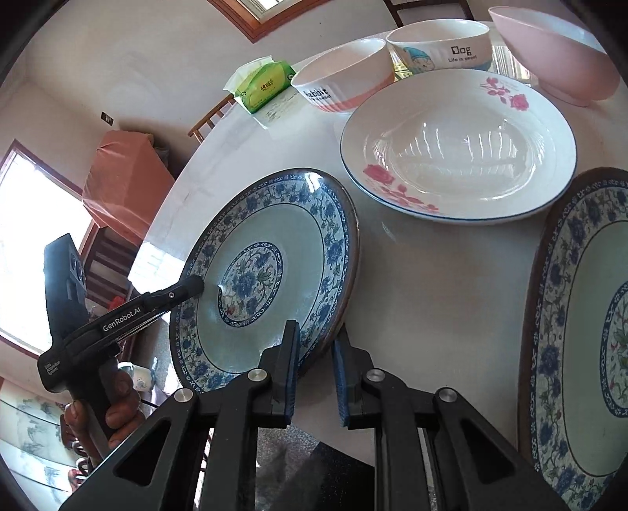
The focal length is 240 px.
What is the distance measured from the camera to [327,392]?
120 millimetres

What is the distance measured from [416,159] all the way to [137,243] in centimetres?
264.8

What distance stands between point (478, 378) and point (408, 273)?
6.7 centimetres

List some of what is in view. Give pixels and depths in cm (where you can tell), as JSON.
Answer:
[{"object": "plate", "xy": [271, 271], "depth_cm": 17.2}, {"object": "pink bowl", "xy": [557, 51]}, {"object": "Dog bowl", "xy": [440, 47]}]

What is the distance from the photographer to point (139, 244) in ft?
6.640

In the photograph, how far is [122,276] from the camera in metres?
2.064

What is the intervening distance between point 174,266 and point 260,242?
0.632ft

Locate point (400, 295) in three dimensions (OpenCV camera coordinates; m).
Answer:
(0.046, 0.015, 0.121)

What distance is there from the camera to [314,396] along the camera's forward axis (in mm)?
122

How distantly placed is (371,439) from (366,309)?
2.78 inches

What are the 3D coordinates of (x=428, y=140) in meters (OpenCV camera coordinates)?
(0.089, -0.097, 0.152)

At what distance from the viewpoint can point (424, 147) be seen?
0.495ft

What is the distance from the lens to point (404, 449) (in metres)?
0.045

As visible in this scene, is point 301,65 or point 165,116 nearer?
point 301,65

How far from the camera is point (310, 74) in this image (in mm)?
213

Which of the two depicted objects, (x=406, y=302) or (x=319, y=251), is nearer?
(x=406, y=302)

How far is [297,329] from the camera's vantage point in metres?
0.113

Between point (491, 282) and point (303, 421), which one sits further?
point (303, 421)
